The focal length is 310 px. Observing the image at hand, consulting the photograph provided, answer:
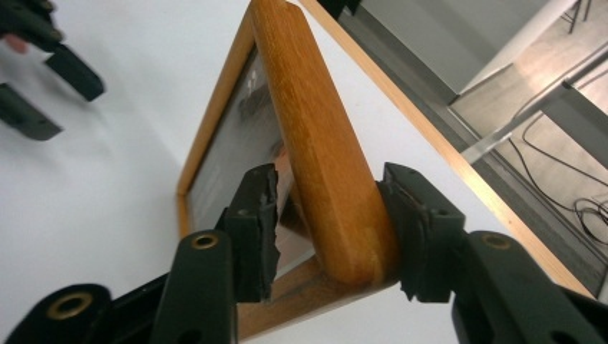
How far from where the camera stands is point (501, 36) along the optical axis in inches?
54.47

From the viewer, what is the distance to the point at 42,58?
266 millimetres

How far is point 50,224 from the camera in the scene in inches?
8.14

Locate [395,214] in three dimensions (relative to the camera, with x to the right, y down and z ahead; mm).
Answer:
(25, 12, 85)

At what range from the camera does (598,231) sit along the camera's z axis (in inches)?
62.27

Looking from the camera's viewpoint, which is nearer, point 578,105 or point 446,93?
point 578,105

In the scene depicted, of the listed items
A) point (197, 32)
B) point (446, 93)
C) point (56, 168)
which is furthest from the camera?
point (446, 93)

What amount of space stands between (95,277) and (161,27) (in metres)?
0.259

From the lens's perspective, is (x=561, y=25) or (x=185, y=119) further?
(x=561, y=25)

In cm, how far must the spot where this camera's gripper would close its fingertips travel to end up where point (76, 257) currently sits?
18.7

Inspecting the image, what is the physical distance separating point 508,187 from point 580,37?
272.0 cm

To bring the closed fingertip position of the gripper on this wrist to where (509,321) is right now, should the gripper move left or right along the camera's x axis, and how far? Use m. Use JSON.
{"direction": "right", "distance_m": 0.024}

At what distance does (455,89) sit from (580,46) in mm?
2380

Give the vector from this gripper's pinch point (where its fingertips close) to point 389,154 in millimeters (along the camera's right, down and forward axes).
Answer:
(87, -26, 237)

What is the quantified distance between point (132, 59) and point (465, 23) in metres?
1.588

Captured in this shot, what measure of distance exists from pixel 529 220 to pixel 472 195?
1442 millimetres

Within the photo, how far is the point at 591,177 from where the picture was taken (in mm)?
1833

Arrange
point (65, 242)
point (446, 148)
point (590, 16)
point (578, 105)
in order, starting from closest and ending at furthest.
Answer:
point (65, 242) → point (446, 148) → point (578, 105) → point (590, 16)

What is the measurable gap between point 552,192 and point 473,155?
523 mm

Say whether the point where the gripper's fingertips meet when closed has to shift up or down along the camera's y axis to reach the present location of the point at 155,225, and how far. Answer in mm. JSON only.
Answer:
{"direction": "down", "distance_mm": 33}

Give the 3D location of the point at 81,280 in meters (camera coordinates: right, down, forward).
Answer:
(-0.141, 0.069, 0.197)

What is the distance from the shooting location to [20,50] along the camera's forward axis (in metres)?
0.260

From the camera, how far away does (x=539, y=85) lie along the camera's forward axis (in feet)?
7.265

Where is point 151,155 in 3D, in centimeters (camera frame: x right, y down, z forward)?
(-12.5, -1.3, 25.5)

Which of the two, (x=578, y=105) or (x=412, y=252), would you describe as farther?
(x=578, y=105)

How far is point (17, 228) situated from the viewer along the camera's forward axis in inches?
7.85

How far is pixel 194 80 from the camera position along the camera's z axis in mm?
310
